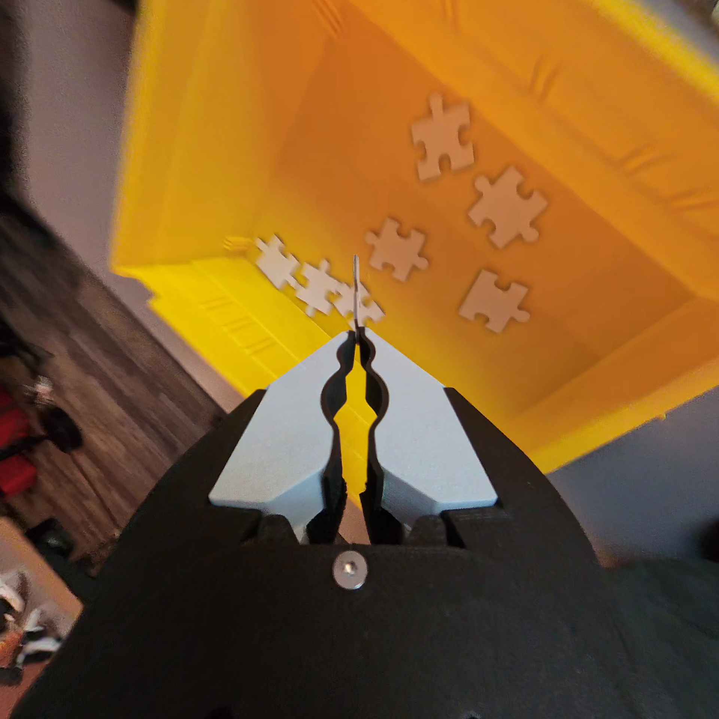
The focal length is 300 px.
### How far back from the lens is the yellow bin at (217,163)? Measure in centimeters. A rough figure will do.
Its depth is about 19 centimetres.

### Tell me by how much the spot at pixel (60,532) is farther from the camera than the spot at pixel (515,316). Measure in centimeters. A rough figure will do.
87 centimetres more distance.

### What's the length of the vector from the yellow bin at (217,163) to the spot at pixel (379,527)? Measure in centimeters. A rough figure will do.
It's about 26 centimetres.

### distance from camera to the spot at pixel (188,666)? Measure in centimeters. A rough figure will do.
It's 4 centimetres away.

### How far apart, point to point, are the spot at pixel (85,449) and the spot at pixel (198,93)? Measure in centimeters. A rough figure will do.
Just about 317 centimetres.

### What's the z-distance of the spot at pixel (85,449) from the camera? Measure in centimeters. A rough figure will do.
239 centimetres from the camera.

